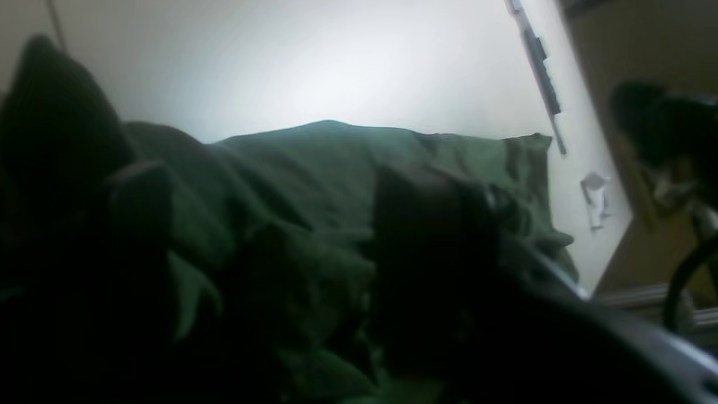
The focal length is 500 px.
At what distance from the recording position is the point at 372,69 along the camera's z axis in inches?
14.78

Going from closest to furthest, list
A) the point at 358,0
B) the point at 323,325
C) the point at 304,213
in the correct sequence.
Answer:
1. the point at 323,325
2. the point at 304,213
3. the point at 358,0

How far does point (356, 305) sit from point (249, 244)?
4.6 centimetres

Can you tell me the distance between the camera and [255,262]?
176 millimetres

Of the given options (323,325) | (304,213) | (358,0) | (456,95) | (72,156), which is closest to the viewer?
(72,156)

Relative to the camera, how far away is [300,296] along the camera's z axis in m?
0.174

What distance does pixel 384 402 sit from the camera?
0.244 m

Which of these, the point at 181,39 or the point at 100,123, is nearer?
the point at 100,123

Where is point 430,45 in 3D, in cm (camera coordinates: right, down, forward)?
(6.3, -14.4, 48.7)

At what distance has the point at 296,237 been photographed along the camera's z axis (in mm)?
184

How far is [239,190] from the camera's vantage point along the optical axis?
19.7cm

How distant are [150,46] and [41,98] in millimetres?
75

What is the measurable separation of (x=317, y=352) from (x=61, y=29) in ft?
0.484

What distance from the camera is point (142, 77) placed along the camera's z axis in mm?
194

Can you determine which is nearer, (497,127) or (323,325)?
(323,325)

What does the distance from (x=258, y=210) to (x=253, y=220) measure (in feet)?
0.045

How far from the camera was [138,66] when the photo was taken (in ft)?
0.636

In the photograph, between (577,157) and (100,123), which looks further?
(577,157)

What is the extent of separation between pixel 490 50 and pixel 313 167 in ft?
1.576

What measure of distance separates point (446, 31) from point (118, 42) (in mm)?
408

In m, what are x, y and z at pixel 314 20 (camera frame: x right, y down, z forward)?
(-0.029, -0.114, 0.321)

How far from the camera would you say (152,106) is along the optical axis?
19.5cm

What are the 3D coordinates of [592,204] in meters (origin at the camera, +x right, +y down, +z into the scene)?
(0.425, 0.006, 1.003)
